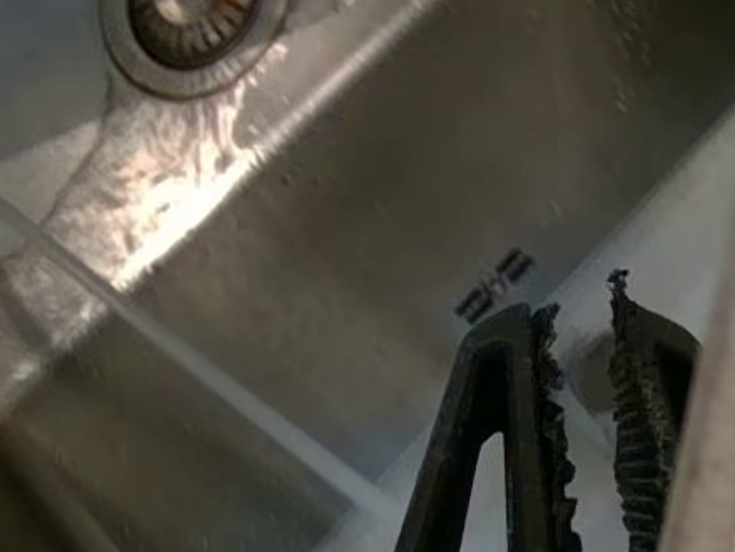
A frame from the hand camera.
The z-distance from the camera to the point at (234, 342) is 0.591 m.
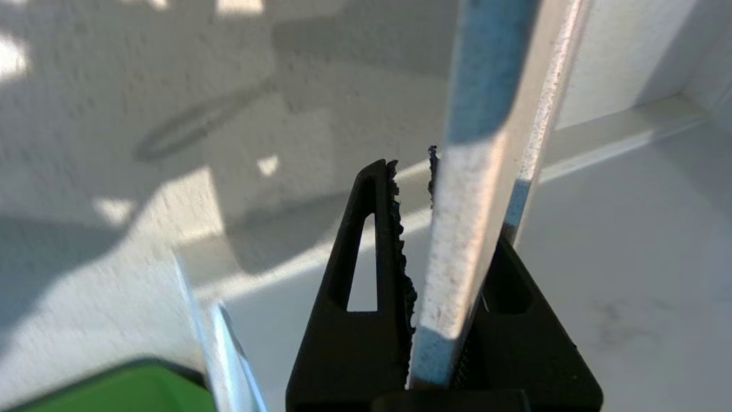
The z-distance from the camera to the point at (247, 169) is 0.280 m.
